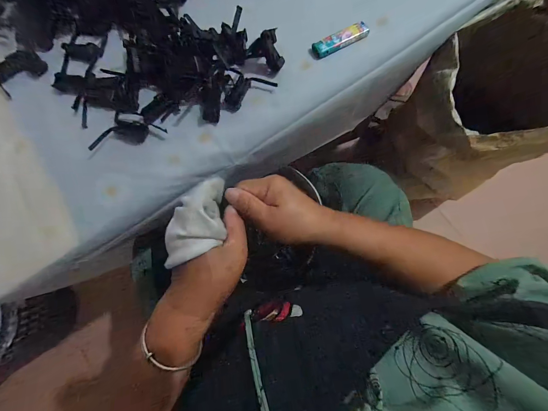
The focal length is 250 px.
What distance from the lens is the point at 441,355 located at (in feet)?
0.586

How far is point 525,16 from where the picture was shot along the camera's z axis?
0.465 metres

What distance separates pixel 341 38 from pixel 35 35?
434 millimetres

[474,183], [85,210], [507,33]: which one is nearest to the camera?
[85,210]

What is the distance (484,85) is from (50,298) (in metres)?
1.212

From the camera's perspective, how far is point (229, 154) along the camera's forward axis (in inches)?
13.18

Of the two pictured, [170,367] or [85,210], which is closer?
[170,367]

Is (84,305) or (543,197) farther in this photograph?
(84,305)

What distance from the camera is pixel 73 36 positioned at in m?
0.367

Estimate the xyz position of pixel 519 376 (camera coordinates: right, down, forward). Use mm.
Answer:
(141, 99, 147)

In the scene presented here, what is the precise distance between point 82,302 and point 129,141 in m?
0.722

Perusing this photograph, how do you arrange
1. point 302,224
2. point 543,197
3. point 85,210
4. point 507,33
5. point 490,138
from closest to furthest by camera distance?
point 302,224 → point 85,210 → point 490,138 → point 507,33 → point 543,197

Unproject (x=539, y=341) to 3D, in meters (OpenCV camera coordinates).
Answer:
(0.173, 0.089, 0.167)

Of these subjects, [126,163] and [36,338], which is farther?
[36,338]

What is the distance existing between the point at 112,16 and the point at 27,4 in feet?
0.457

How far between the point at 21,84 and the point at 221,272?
1.310ft

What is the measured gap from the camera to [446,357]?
0.577 feet

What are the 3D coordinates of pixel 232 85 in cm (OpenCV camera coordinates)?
(-5.5, -16.0, 33.9)

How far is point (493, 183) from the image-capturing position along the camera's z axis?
27.79 inches

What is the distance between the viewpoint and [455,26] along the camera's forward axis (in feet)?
1.256

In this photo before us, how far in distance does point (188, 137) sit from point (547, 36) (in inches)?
25.06

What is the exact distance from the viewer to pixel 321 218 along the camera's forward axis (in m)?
0.254

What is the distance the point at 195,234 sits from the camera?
0.212 meters
